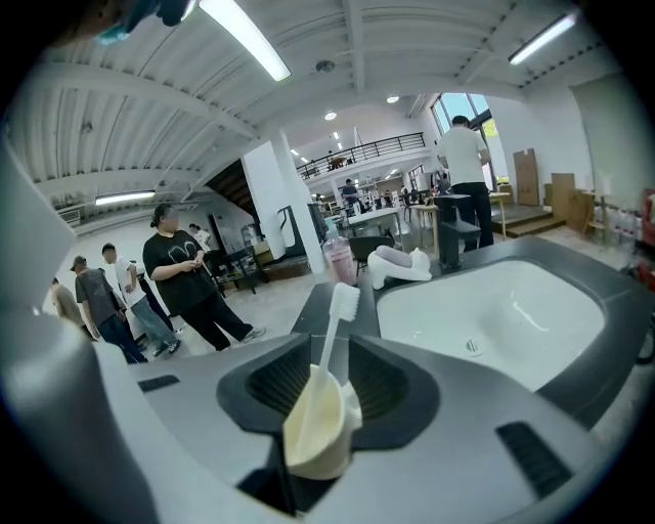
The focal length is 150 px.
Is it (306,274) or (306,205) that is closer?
(306,205)

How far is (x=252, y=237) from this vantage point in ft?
12.926

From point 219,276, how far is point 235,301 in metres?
0.991

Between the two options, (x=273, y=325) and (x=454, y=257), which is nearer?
(x=454, y=257)

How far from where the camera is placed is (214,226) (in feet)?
14.186

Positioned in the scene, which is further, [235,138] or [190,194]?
[190,194]

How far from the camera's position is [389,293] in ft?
1.039

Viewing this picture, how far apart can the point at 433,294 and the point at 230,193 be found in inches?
188.24

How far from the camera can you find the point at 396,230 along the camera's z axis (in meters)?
2.116

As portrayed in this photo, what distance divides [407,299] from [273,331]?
168.7 centimetres

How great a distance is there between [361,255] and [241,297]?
8.652 ft

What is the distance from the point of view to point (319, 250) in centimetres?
274.1

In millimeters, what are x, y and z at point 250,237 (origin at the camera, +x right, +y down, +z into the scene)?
(-2153, -652, 3999)

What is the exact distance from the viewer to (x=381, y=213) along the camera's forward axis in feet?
6.652

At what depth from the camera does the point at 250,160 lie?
8.500ft

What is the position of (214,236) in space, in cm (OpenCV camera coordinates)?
(-372.5, -80.6, 438.4)

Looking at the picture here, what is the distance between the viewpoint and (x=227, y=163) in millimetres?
2447

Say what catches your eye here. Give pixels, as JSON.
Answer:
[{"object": "cup", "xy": [320, 426]}, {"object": "white toothbrush", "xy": [333, 329]}]
